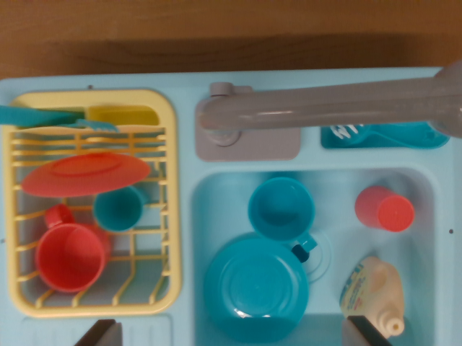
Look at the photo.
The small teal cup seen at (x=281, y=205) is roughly 5.7cm across.
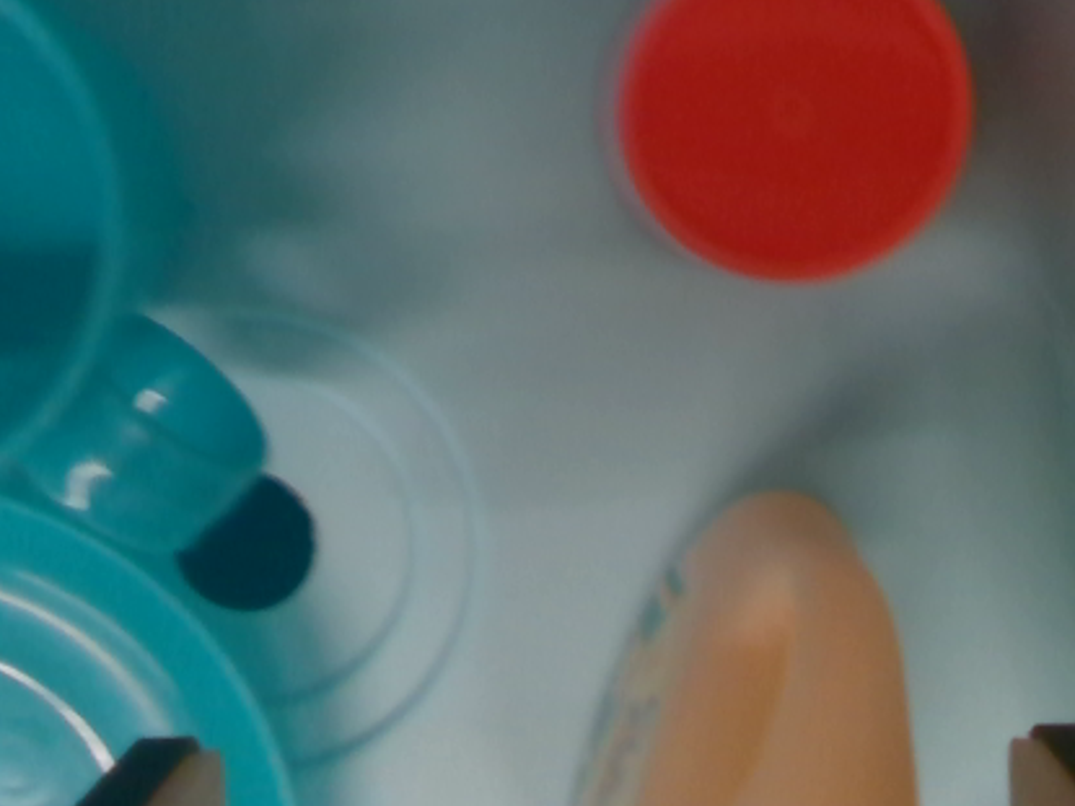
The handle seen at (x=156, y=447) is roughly 1.9cm across.
